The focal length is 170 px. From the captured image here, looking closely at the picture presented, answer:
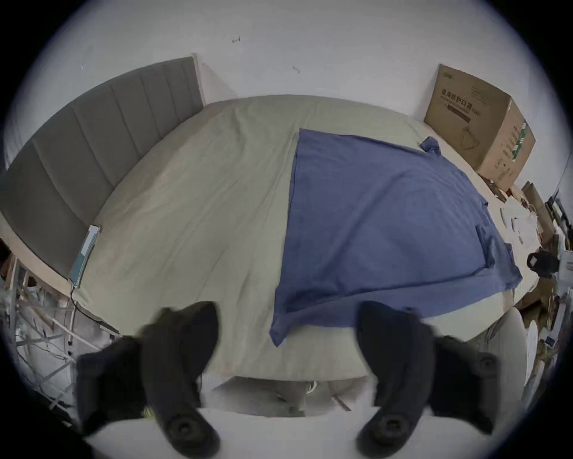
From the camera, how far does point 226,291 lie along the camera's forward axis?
196 millimetres

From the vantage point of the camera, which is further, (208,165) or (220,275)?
(208,165)

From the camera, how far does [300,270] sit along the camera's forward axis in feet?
0.69

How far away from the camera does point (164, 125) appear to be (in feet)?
1.68

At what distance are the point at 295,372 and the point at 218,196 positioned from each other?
0.29m

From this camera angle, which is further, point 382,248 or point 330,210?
point 330,210

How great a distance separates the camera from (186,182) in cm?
31.9

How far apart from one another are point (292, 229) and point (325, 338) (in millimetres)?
151

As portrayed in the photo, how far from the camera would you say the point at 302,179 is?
306 millimetres

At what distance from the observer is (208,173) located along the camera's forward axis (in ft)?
1.08

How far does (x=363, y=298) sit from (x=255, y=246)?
0.516 feet

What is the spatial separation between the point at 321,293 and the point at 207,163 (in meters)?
0.36

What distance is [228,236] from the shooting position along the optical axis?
0.792 ft

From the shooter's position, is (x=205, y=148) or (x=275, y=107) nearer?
(x=205, y=148)

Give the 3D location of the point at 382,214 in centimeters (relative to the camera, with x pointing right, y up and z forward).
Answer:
(16.3, 2.8, 25.9)

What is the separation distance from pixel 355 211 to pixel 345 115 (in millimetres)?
542

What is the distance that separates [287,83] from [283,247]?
101.1 cm

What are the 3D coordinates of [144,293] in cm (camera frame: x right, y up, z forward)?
(-21.3, -9.5, 18.4)

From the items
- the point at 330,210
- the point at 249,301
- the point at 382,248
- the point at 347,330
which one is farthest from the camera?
the point at 330,210

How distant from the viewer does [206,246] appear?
0.761 feet

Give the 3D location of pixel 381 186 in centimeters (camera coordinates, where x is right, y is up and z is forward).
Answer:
(19.0, 8.7, 29.8)

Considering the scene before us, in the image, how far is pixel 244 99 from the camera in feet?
2.45

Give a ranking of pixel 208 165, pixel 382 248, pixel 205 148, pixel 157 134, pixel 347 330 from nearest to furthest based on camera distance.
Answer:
pixel 347 330
pixel 382 248
pixel 208 165
pixel 205 148
pixel 157 134
